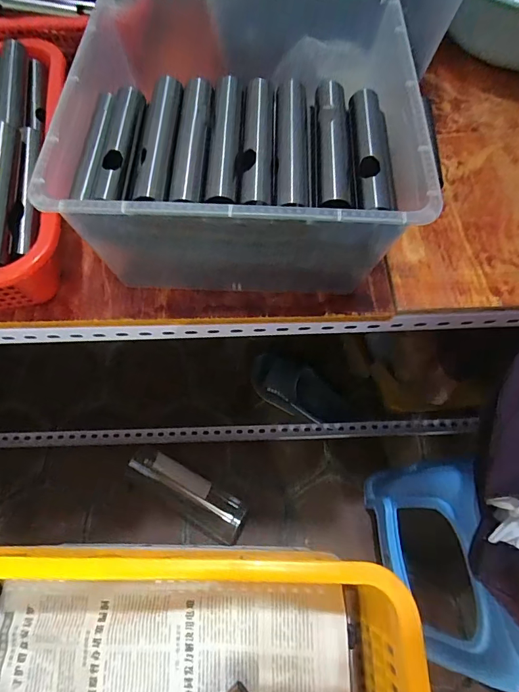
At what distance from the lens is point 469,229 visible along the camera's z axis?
0.458 meters

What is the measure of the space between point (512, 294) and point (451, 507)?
1.186 feet

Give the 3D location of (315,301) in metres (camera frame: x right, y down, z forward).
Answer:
(0.056, -0.046, 0.425)

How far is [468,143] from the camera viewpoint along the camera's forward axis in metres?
0.516

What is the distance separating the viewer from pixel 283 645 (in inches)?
17.83

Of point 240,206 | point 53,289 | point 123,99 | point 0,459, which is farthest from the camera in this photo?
point 0,459

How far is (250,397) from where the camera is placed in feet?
3.622

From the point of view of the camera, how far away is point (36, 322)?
407mm

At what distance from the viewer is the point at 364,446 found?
109.8 cm

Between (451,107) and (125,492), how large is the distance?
0.967m

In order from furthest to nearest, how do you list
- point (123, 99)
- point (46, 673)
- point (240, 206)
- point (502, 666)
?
point (502, 666)
point (46, 673)
point (123, 99)
point (240, 206)

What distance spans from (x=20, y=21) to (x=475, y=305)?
62.2cm

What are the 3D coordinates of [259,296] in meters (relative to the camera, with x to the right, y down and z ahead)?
(-0.001, -0.052, 0.429)

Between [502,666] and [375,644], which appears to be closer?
[375,644]

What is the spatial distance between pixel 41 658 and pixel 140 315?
1.297 feet

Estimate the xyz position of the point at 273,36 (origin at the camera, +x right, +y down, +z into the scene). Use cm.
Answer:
(1.5, -35.0, 45.4)

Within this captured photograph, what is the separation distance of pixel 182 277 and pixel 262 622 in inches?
15.05

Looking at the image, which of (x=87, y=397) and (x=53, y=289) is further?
(x=87, y=397)

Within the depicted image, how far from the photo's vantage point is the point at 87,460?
97.3 centimetres

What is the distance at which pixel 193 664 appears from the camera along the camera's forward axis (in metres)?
0.452

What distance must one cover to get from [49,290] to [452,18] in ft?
1.740

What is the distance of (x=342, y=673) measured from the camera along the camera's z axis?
1.438 feet

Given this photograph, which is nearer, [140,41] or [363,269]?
[363,269]
